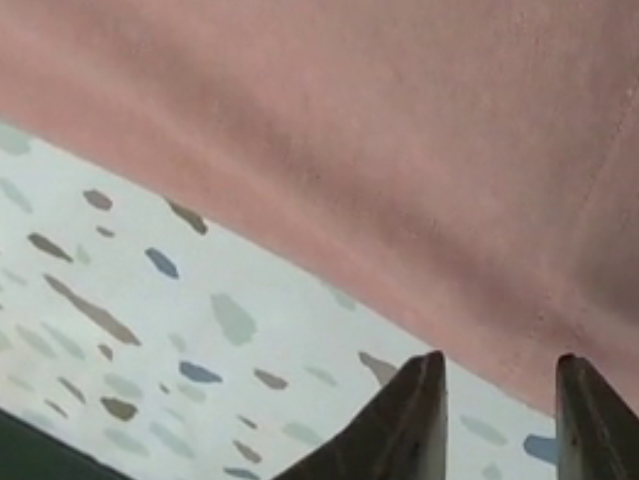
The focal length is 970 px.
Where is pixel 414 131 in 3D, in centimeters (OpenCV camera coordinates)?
(1.6, -1.8, 15.7)

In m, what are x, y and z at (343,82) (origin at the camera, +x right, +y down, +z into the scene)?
(0.004, -0.025, 0.158)

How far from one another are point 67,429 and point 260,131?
23.4 centimetres

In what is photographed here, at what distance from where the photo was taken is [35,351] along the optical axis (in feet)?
1.090

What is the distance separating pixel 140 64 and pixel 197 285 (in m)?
0.070

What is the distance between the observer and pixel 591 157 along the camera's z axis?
138 millimetres

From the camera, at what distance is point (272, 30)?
0.159m

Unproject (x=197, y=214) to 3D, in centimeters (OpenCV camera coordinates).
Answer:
(-2.5, -0.5, 21.6)

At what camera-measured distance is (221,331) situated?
252 mm

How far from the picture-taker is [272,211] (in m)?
0.194

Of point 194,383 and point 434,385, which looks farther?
point 194,383

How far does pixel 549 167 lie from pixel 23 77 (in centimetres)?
11.6

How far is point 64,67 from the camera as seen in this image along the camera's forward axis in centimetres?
19.9

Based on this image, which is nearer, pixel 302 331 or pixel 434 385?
pixel 434 385

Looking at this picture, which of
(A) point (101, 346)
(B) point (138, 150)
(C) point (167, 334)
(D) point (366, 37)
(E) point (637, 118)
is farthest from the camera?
(A) point (101, 346)

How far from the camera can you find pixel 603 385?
12.4cm

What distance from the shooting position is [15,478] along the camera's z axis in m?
0.448

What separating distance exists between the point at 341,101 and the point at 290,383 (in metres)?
0.110

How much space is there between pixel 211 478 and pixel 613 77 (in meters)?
0.249

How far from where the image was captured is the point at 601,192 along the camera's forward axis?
0.141 m

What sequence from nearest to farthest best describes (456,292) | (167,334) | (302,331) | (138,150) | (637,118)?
1. (637,118)
2. (456,292)
3. (138,150)
4. (302,331)
5. (167,334)

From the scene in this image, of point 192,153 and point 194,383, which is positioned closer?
point 192,153

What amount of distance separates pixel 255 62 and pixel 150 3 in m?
0.022
